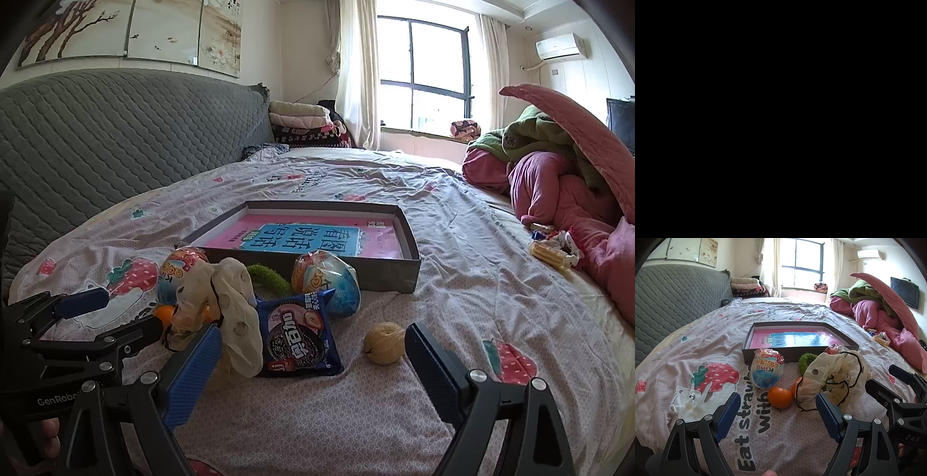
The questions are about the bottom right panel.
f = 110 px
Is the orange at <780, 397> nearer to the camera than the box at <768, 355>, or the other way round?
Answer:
orange
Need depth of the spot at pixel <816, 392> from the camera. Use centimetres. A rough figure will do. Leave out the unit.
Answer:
14
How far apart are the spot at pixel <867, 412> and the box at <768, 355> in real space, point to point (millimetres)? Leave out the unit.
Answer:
199
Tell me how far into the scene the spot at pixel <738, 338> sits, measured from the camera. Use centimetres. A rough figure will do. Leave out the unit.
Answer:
36
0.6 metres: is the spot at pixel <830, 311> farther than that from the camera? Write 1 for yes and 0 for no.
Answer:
1
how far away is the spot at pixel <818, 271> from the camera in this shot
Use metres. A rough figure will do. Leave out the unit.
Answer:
2.60
